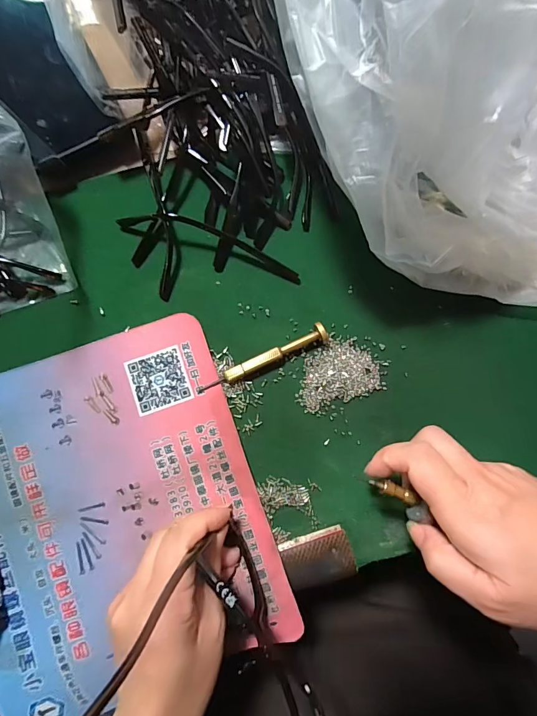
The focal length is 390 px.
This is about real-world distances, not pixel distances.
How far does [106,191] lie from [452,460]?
290 millimetres

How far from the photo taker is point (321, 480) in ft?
0.877

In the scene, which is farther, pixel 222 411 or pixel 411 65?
pixel 222 411

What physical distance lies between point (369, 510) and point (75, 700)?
227mm

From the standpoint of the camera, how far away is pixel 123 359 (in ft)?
0.881

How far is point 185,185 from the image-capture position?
0.930 ft

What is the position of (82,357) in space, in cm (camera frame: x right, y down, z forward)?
(-13.0, 0.0, 26.9)

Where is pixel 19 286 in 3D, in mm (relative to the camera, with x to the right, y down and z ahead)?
(-174, -50, 269)

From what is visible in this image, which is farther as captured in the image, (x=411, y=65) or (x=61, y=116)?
(x=61, y=116)

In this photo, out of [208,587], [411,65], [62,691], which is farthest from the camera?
[62,691]

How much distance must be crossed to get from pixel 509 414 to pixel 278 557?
0.189 metres

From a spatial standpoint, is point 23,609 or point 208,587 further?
point 23,609

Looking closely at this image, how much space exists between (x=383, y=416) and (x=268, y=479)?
0.092 meters

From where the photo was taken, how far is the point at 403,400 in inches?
10.75

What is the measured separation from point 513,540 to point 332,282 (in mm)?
184

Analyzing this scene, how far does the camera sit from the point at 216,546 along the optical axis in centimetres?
22.9

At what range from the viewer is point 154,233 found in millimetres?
274

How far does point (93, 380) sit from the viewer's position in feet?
0.877

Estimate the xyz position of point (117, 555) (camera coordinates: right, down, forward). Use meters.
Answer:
(-0.101, 0.132, 0.258)

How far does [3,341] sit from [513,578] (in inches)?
13.02

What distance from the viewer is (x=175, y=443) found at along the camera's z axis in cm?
26.3

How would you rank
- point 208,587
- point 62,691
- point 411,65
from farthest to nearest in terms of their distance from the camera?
point 62,691, point 208,587, point 411,65

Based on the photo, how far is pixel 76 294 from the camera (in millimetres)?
274
